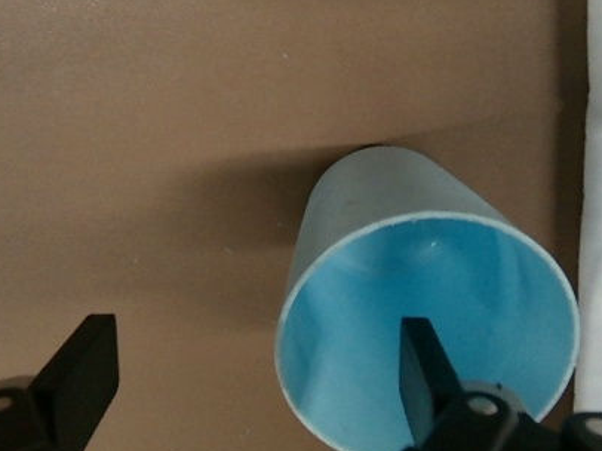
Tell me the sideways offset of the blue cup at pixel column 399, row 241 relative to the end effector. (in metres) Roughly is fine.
right by 0.05
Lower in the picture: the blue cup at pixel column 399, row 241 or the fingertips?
The fingertips
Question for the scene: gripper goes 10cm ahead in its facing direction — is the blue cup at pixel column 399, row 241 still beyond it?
No
